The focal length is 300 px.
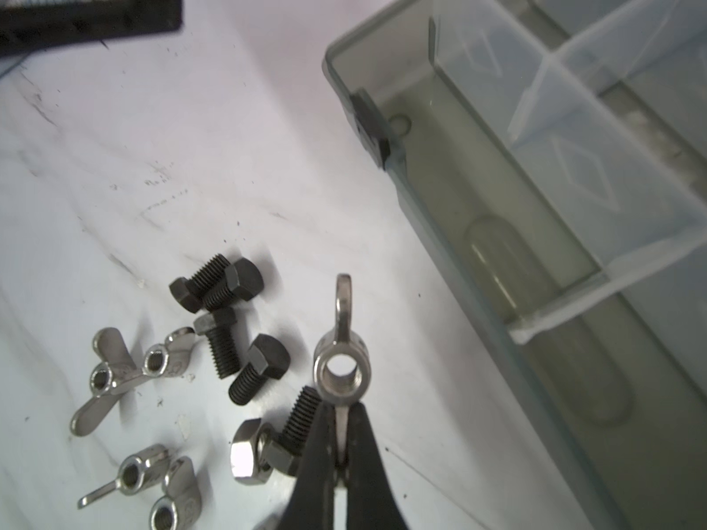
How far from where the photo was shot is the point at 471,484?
5.45 inches

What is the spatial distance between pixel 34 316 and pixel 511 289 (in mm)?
329

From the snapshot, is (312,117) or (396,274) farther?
(312,117)

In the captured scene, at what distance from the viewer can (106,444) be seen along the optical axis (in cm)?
18.1

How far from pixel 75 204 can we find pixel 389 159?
26.9 centimetres

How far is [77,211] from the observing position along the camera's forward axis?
0.23 m

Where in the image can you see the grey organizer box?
(425,220)

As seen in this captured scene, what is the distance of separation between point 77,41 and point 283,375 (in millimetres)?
145

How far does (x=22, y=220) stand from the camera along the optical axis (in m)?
0.24

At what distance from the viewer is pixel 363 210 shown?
0.18 meters

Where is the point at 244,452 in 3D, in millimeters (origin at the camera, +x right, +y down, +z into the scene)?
(-51, 81, 139)

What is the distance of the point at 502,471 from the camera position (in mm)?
137

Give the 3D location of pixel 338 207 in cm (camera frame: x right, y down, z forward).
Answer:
(-1.0, -3.3, 18.0)

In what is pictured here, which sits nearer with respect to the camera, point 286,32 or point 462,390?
point 462,390

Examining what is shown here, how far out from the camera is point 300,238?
0.596 ft

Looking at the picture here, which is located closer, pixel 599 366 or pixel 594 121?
pixel 594 121

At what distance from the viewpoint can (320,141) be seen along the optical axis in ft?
0.63

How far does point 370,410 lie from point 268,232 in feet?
0.37
